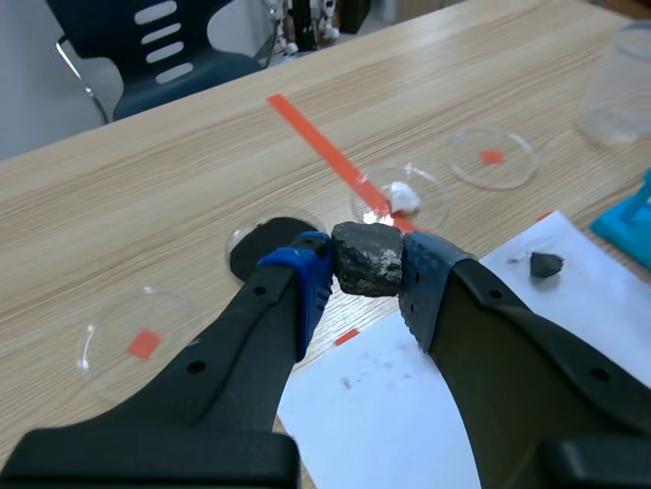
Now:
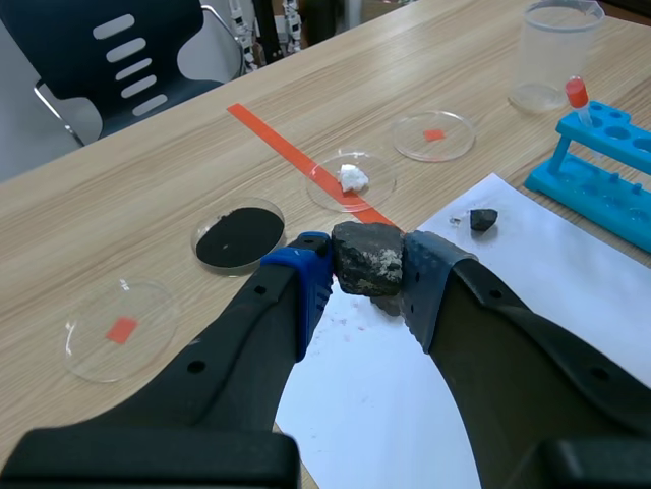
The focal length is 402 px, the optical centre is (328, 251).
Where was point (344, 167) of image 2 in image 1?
[395, 184]
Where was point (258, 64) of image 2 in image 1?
[287, 38]
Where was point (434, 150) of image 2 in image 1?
[492, 175]
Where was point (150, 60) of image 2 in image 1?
[179, 26]
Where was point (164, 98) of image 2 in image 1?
[189, 67]
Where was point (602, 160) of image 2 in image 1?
out of view
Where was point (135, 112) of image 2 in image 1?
[159, 79]
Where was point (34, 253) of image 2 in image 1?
[51, 241]
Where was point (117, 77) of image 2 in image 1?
[143, 41]
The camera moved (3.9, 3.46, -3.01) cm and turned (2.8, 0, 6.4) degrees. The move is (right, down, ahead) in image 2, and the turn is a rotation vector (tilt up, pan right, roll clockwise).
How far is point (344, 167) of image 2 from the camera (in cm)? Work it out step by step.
In image 1: (395, 184)
Lens distortion: small
With the camera's turn undone = (395, 184) rotated by (-2.8, 0, -6.4) degrees = (388, 197)
Shift in x = 388 - 344 = 44 px
Pixels from centre = 388 - 328 = 60 px
Depth = (focal length × move right - pixels from centre × move ahead) / shift = (402 × 3.9 - 60 × (-3.01)) / 44 = (1567.8 - (-180.6)) / 44 = 1748.4 / 44 = 39.7 cm
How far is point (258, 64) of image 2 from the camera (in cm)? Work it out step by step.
In image 1: (287, 38)
Lens distortion: small
With the camera's turn undone = (287, 38) rotated by (-2.8, 0, -6.4) degrees = (266, 68)
Shift in x = 266 - 258 = 8 px, too small to triangulate
Depth by eye ≈ 185.8 cm
